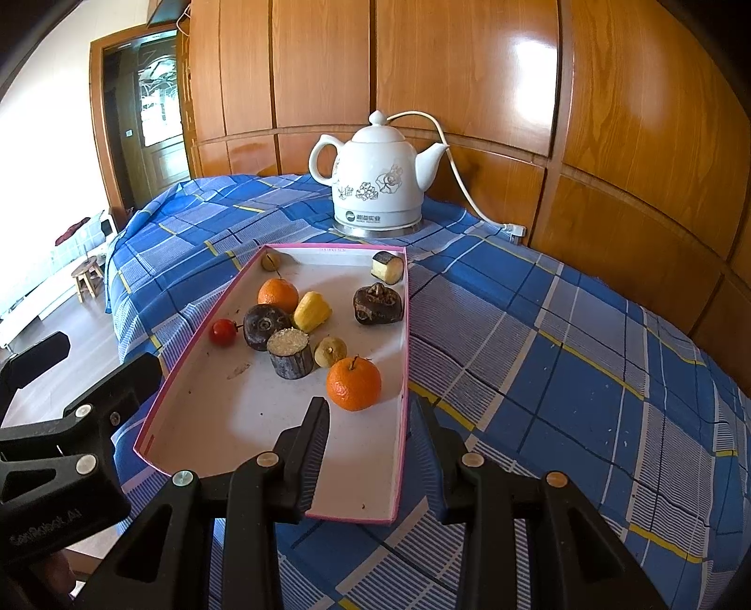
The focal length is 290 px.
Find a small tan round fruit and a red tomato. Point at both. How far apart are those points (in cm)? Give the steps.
Small tan round fruit: pixel (332, 348), depth ≈ 22.6 cm
Red tomato: pixel (223, 335), depth ≈ 24.6 cm
Difference in the image plane ≈ 10.9 cm
Depth difference = 24.6 − 22.6 = 2.0 cm
Distance = √(difference in the image plane² + depth difference²) = √(10.9² + 2.0²) = 11.1 cm
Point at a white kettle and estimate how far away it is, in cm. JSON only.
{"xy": [379, 180], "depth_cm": 37.1}
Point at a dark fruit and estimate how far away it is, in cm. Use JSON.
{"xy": [262, 320], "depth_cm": 24.5}
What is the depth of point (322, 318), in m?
0.267
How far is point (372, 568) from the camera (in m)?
0.128
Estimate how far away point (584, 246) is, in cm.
38.4
